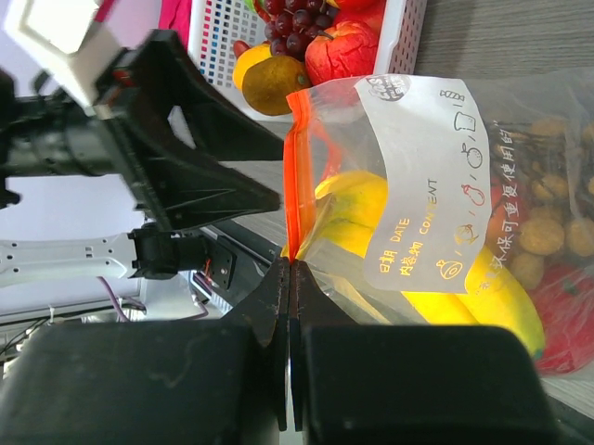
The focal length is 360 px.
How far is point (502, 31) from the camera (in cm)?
31.9
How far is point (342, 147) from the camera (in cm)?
16.8
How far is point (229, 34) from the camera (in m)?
0.531
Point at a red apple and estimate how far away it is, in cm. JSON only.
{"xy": [343, 53], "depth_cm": 28.7}
